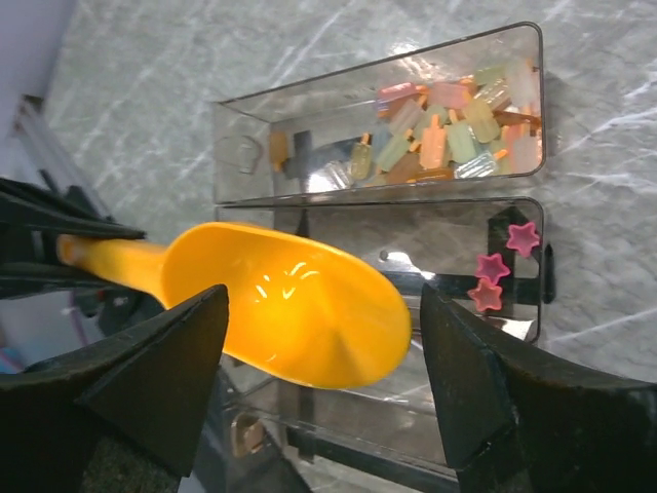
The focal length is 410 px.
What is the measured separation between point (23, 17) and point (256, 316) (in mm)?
620

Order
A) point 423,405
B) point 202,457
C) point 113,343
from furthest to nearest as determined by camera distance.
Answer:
point 202,457 > point 423,405 > point 113,343

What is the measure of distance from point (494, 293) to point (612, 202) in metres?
0.087

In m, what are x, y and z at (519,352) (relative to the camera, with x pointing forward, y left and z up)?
(0.084, -0.039, -0.023)

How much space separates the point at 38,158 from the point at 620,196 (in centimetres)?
70.8

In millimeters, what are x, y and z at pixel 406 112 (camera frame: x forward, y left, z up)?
(287, -49, 94)

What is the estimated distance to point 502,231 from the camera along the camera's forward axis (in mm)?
267

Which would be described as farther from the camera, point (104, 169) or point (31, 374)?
point (104, 169)

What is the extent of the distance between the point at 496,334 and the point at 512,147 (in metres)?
0.184

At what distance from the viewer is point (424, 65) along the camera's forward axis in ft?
0.951

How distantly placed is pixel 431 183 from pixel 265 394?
0.829 ft

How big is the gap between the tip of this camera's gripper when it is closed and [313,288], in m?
0.024

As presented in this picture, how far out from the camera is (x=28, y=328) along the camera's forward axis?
2.081 ft

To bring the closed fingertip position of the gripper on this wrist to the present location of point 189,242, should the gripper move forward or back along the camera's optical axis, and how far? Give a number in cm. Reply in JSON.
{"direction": "forward", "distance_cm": 3.9}

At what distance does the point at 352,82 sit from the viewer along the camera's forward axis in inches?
12.61

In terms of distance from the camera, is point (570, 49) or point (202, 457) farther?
point (202, 457)

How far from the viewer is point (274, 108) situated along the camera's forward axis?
0.362 meters

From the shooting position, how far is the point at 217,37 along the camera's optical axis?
39.4 centimetres

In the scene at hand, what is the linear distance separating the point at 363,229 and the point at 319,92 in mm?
121

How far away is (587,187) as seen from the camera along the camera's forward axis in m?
0.242

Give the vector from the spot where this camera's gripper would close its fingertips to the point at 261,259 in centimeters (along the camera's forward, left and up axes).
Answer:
(3.5, 2.9, 1.2)

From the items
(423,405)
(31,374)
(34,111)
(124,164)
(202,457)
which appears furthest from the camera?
(34,111)

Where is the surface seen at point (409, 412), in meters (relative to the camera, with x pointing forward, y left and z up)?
(0.310, -0.056, -0.129)

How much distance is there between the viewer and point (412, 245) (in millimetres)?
302

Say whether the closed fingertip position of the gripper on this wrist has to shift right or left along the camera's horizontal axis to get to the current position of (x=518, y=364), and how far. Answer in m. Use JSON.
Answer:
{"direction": "right", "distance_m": 0.040}

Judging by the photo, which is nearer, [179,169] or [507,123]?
[507,123]

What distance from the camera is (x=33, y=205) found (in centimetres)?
20.0
